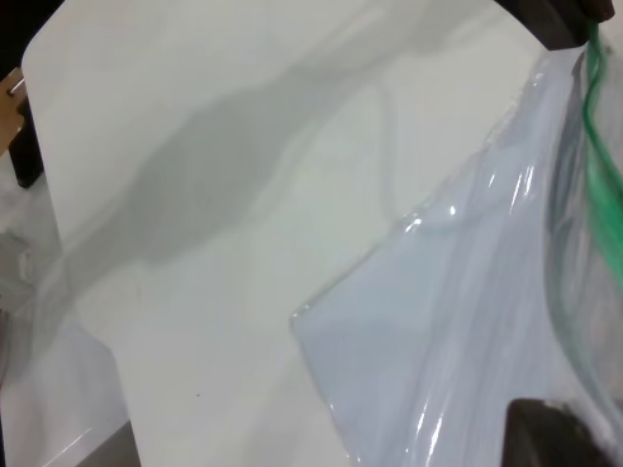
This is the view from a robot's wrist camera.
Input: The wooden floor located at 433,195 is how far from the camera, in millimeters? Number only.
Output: No wooden floor in this image
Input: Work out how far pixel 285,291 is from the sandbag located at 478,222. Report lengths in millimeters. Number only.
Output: Sandbag not found
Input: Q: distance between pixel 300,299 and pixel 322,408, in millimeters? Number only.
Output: 68
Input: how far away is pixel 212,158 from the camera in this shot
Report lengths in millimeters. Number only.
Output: 551
